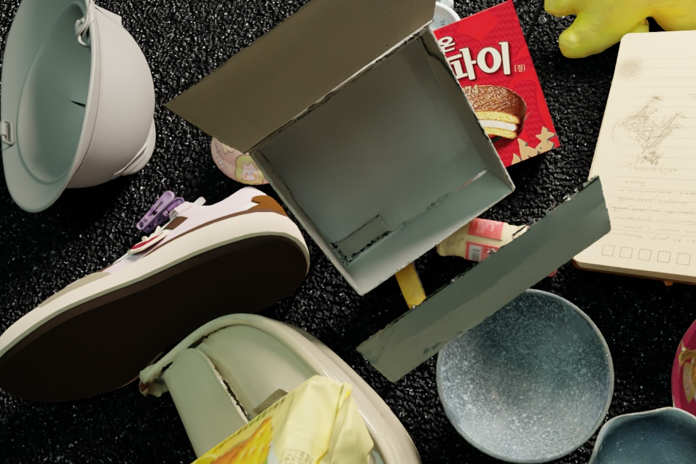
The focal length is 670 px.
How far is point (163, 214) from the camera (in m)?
0.652
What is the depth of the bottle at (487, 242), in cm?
59.1
